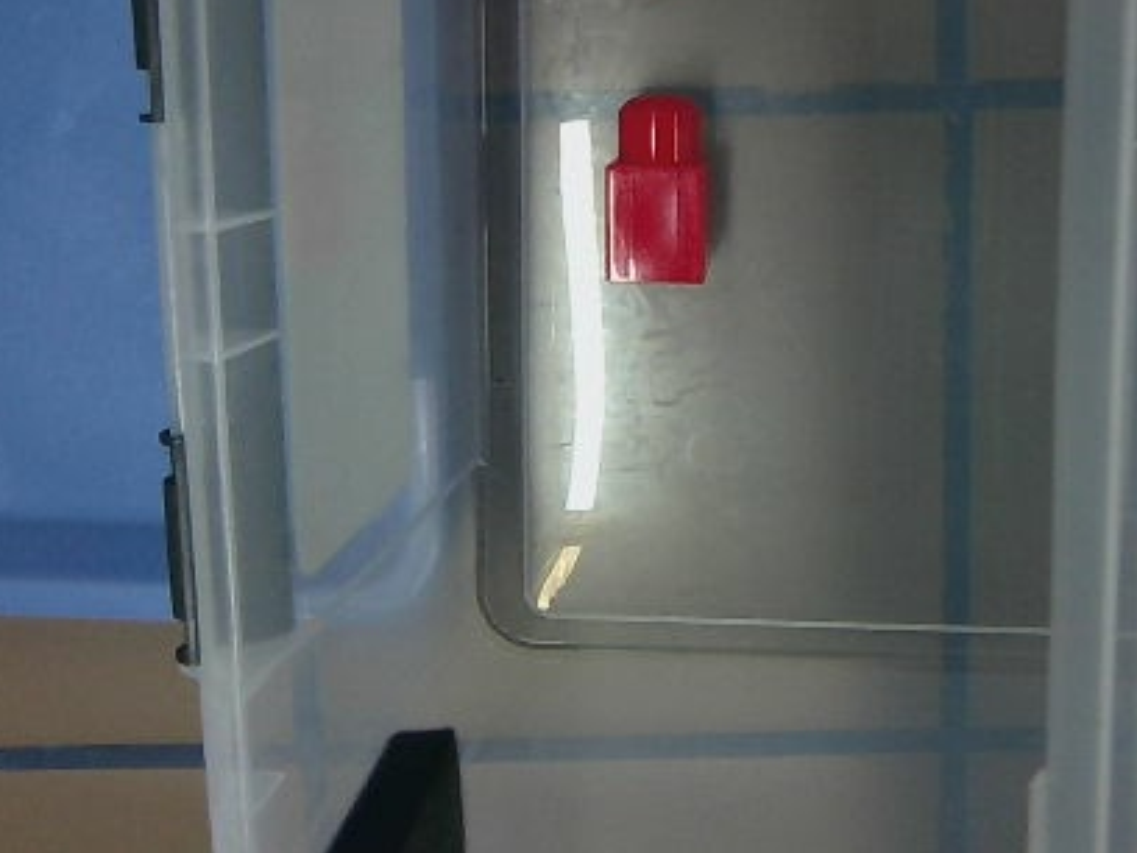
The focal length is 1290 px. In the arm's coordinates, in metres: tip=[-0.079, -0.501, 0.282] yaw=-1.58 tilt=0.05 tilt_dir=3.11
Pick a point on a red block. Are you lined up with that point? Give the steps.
Red block: at (656, 174)
Spot straight below the gripper: (788, 320)
Error right in the image: about -0.040 m
Error up in the image: about 0.054 m
Image right, in the arm's axes = (cos(yaw), sin(yaw)) = (cos(-1.58), sin(-1.58)) = (-0.009, -1.000)
Image up, in the arm's axes = (-sin(yaw), cos(yaw)) = (1.000, -0.009)
Move = error right * image right + error up * image up = -0.040 * (-0.009, -1.000) + 0.054 * (1.000, -0.009) = (0.054, 0.040) m
Goal = tip + move = (-0.079, -0.501) + (0.054, 0.040) = (-0.025, -0.461) m
Length of the move = sqrt(0.054^2 + 0.040^2) = 0.067 m
Lined up (within 0.02 m)? 0.067 >= 0.02, so no
